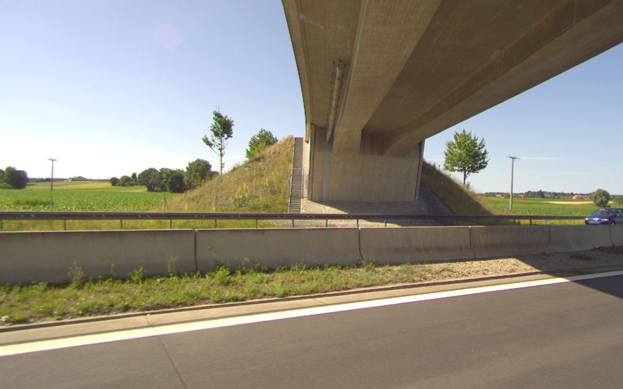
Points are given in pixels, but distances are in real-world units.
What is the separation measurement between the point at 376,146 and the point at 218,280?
27688mm

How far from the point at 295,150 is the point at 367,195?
26.3 ft

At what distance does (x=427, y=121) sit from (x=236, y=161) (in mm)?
20473

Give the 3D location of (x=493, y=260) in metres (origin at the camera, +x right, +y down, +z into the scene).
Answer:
(4.53, 1.58, 10.13)

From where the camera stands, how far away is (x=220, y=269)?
23.6 feet

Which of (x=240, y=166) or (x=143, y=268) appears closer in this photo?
(x=143, y=268)

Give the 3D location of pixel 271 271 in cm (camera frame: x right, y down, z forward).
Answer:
(-72, 135, 756)

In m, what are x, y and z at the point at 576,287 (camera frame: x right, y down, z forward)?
(4.85, 1.64, 7.41)

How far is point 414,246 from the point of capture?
9.74 m

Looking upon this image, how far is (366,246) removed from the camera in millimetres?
9085

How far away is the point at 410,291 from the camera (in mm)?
6802

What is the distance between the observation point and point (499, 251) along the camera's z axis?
11.0m

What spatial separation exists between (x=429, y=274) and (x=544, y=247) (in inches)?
225

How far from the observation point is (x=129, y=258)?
6.82 m

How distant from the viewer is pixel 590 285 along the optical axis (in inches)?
297

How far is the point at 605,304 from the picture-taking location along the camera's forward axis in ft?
20.6

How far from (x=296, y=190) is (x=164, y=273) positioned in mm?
25144

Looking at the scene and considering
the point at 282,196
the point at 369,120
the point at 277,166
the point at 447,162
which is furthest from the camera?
the point at 447,162

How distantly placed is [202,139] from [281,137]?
7265mm

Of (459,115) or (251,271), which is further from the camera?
(459,115)

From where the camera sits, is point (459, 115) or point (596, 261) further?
point (459, 115)

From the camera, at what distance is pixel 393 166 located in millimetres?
34398

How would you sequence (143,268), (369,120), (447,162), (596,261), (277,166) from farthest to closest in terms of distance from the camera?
(447,162)
(277,166)
(369,120)
(596,261)
(143,268)
